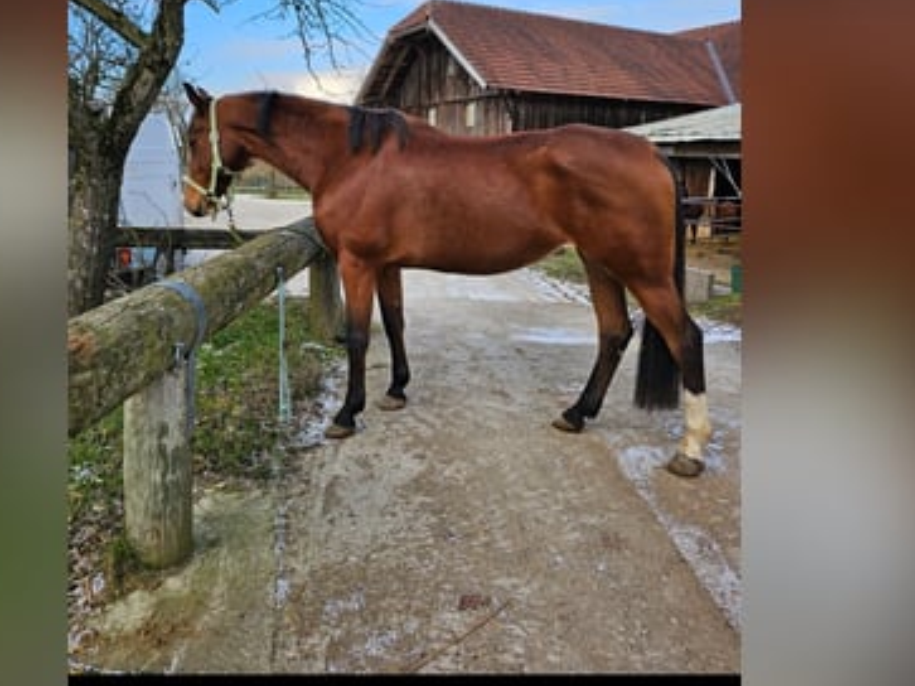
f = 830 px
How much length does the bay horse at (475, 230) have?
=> around 8.7 feet
